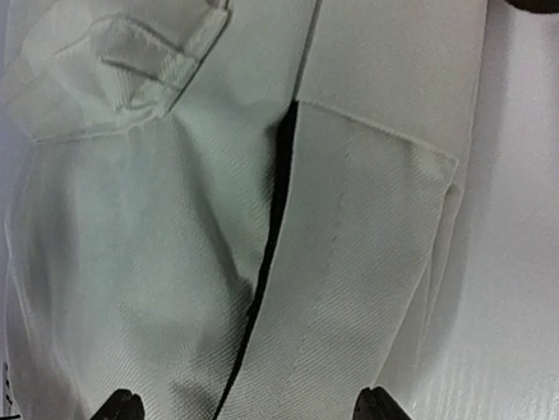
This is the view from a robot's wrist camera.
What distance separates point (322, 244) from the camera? The camera is 0.145m from point (322, 244).
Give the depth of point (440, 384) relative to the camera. The depth is 0.208m.
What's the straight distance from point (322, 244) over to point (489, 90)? Roughly 0.138m.
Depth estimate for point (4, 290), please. Around 0.606m.
